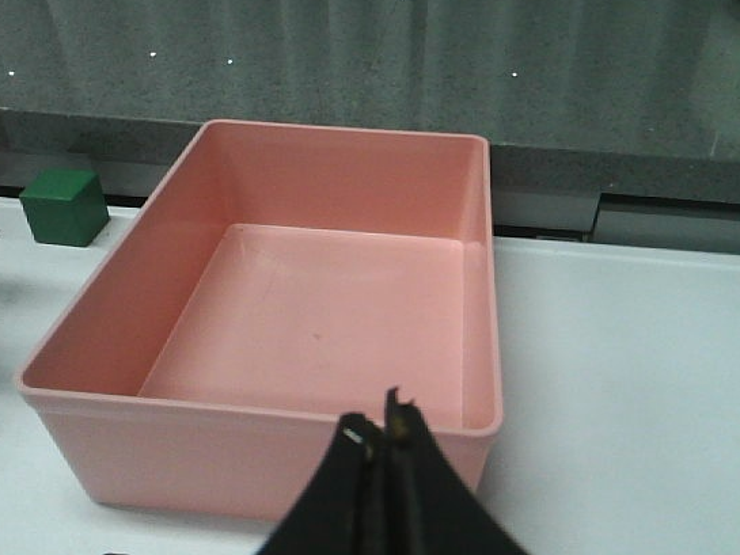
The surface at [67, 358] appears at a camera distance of 374 mm.
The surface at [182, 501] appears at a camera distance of 380 mm.
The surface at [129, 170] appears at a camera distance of 624 mm.
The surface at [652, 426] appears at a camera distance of 448 mm.
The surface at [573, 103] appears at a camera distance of 633 mm.
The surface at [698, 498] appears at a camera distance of 406 mm.
